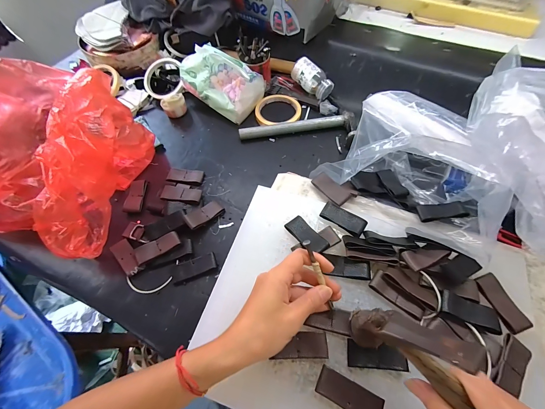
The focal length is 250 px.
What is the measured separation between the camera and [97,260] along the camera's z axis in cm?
36.5

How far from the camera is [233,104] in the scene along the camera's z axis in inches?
18.56

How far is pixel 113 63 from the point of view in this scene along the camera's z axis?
542 mm

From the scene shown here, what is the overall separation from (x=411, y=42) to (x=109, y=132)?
0.59 meters

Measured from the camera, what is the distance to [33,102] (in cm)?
46.1

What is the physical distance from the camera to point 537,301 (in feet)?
1.01

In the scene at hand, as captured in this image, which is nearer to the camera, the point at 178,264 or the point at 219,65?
the point at 178,264

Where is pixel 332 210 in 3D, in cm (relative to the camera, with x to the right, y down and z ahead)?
(8.3, 0.9, 34.3)

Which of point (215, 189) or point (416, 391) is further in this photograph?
point (215, 189)

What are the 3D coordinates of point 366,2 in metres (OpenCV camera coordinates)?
(0.222, -0.479, 0.592)

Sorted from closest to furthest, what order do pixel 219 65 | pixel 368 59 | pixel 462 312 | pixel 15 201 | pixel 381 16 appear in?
pixel 462 312 < pixel 15 201 < pixel 219 65 < pixel 368 59 < pixel 381 16

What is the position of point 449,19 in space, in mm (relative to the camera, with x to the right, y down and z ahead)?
(395, -412, 556)

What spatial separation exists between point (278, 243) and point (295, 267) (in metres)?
0.08

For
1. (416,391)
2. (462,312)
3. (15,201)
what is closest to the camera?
(416,391)

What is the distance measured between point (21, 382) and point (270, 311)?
647mm

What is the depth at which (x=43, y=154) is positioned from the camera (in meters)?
0.29

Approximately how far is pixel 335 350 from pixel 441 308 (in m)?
0.13

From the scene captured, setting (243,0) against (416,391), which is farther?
(243,0)

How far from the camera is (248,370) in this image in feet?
0.85

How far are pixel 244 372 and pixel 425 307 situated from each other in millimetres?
210

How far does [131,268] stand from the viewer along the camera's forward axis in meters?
0.35

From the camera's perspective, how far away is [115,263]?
362 millimetres

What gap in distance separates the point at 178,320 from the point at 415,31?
0.71 m
